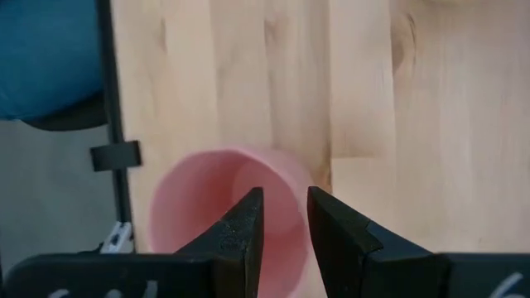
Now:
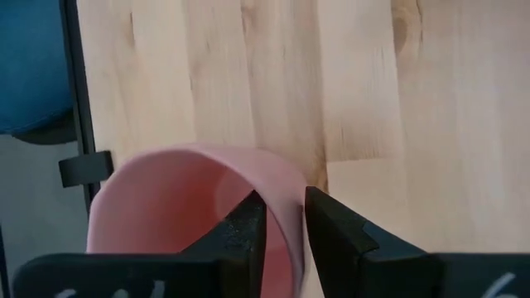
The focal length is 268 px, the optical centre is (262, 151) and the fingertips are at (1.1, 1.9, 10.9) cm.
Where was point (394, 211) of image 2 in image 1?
[385, 202]
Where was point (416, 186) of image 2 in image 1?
[403, 182]
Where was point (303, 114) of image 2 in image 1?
[313, 116]
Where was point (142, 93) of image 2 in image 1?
[171, 92]
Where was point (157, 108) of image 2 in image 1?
[184, 105]
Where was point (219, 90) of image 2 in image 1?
[241, 93]
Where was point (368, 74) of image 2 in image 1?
[369, 87]
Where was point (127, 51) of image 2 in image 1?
[158, 54]
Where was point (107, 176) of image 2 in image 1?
[134, 163]
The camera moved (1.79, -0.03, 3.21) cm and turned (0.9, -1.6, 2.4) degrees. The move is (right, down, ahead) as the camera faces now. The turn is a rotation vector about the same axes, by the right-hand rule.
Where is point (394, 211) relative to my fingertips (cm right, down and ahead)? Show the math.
Match in image 1: (385, 202)
Lens distortion: small
Without the rotation = (385, 202) rotated by (-0.9, 1.6, -2.4) degrees = (397, 202)
Shift in y = 202 − 211 = -9 px, too small to triangulate
Estimated depth ≈ 16.1 cm
Right of the camera = (x − centre x) × depth / focal length = (394 − 262) × 16.1 / 268 = 7.9 cm
Down from the camera = (y − centre y) × depth / focal length = (211 − 151) × 16.1 / 268 = 3.6 cm
Offset = (right, down, depth) − fingertips = (7.9, 3.6, 16.1) − (1.1, 1.9, 10.9) = (6.8, 1.7, 5.2) cm
Is that point where the fingertips would close? no
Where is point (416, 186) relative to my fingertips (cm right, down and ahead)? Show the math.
Match in image 1: (403, 182)
Lens distortion: small
Without the rotation = (403, 182) rotated by (-0.9, 1.6, -2.4) degrees = (414, 181)
Shift in y = 181 − 186 = -5 px, too small to triangulate
Estimated depth ≈ 15.7 cm
Right of the camera = (x − centre x) × depth / focal length = (416 − 262) × 15.7 / 268 = 9.0 cm
Down from the camera = (y − centre y) × depth / focal length = (186 − 151) × 15.7 / 268 = 2.1 cm
Offset = (right, down, depth) − fingertips = (9.0, 2.1, 15.7) − (1.1, 1.9, 10.9) = (7.9, 0.2, 4.8) cm
Is that point where the fingertips would close? no
